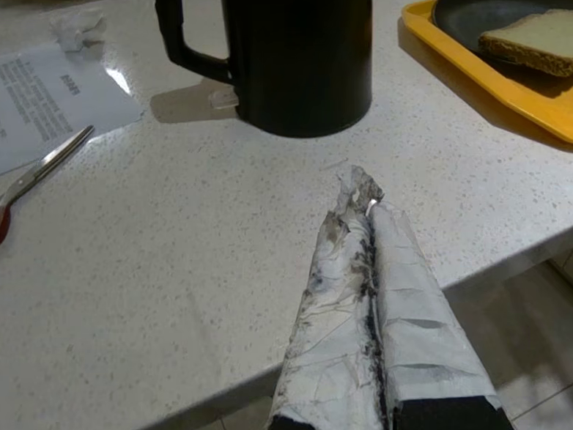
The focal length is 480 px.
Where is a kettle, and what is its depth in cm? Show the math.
Pixel: (294, 68)
Edge pixels: (168, 56), (371, 56)
Span in the image = 371 - 168 = 203 px
Physical span ~ 17.4 cm
Depth = focal length * physical span / span in the image = 480 * 17.4 / 203 = 41.1 cm
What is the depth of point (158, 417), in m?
0.283
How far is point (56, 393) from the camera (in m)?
0.293
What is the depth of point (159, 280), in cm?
34.6
